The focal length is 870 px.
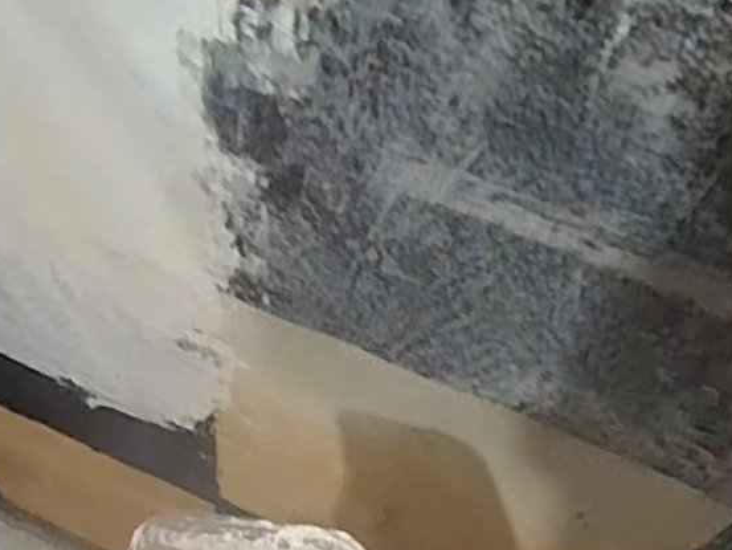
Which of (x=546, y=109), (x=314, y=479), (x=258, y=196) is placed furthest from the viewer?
(x=314, y=479)

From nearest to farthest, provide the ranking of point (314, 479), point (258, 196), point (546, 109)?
1. point (546, 109)
2. point (258, 196)
3. point (314, 479)

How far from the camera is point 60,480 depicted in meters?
1.361

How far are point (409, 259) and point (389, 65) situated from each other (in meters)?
0.131

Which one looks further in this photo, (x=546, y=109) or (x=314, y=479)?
(x=314, y=479)

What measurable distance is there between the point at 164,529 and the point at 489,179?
0.781 feet

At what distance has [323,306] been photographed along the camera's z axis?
0.595 metres

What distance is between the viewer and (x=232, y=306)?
64.3 cm

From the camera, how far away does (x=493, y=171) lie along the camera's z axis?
45.7 cm

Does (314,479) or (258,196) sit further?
(314,479)

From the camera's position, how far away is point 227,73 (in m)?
0.471

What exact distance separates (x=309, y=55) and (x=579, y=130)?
0.439 feet

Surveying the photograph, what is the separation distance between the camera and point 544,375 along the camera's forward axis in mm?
558

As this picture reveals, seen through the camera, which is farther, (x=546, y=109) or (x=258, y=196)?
(x=258, y=196)

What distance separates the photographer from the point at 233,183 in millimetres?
535

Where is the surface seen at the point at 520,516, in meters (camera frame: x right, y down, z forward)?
(0.125, 0.199, 0.702)

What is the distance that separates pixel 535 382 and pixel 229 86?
263 millimetres

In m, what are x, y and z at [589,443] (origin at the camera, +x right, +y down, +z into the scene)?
(0.150, 0.117, 0.597)

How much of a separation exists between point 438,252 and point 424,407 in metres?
0.198

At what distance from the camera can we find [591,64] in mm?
395

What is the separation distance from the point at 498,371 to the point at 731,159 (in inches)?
8.49

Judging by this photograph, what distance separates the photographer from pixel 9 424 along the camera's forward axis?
130.9cm

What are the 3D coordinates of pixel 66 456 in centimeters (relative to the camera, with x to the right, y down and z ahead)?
(-49.6, 29.9, 136.5)
